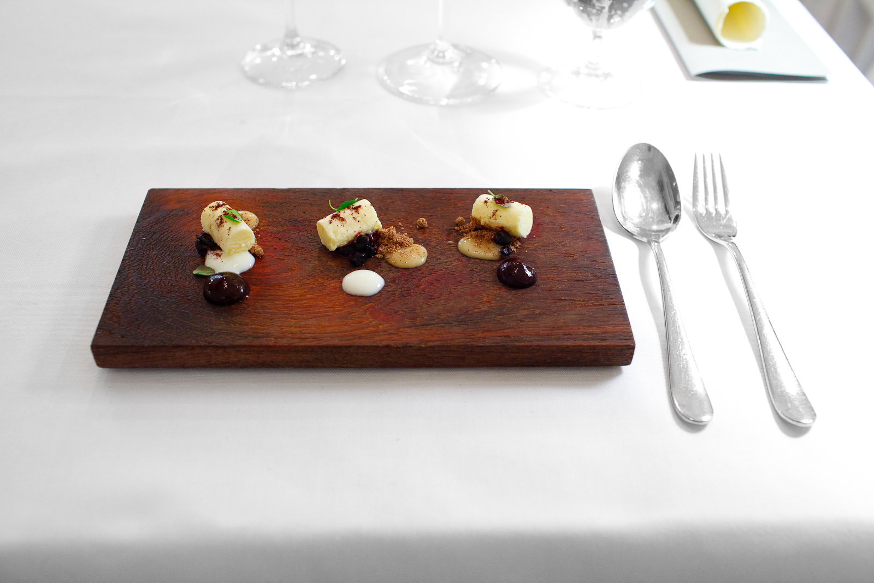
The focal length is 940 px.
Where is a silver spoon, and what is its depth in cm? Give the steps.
Pixel: (652, 224)
Edge pixels: (636, 146), (697, 424)
Apparent span = √((697 − 636)² + (424 − 146)²) = 285 px
Actual span ≈ 16.8 cm
Distance from the camera = focal length × actual span / apparent span = 940 × 16.8 / 285 = 55.4 cm
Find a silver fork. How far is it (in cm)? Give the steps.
Pixel: (766, 335)
Edge pixels: (695, 157), (802, 427)
Apparent span = √((802 − 695)² + (427 − 157)²) = 290 px
Actual span ≈ 14.6 cm
Distance from the camera = focal length × actual span / apparent span = 940 × 14.6 / 290 = 47.3 cm
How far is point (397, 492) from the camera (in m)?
0.41
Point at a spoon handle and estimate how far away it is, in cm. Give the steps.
Pixel: (681, 357)
Edge pixels: (655, 241), (697, 423)
Apparent span = √((697 − 655)² + (423 − 241)²) = 187 px
Actual span ≈ 9.1 cm
Distance from the camera = focal length × actual span / apparent span = 940 × 9.1 / 187 = 45.7 cm
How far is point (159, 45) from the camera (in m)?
0.72
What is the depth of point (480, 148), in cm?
63.1
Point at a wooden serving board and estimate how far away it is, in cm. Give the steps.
Pixel: (371, 324)
Edge pixels: (113, 289), (620, 294)
Apparent span = √((620 − 113)² + (294 − 289)²) = 507 px
Actual span ≈ 25.5 cm
Distance from the camera = focal length × actual span / apparent span = 940 × 25.5 / 507 = 47.3 cm
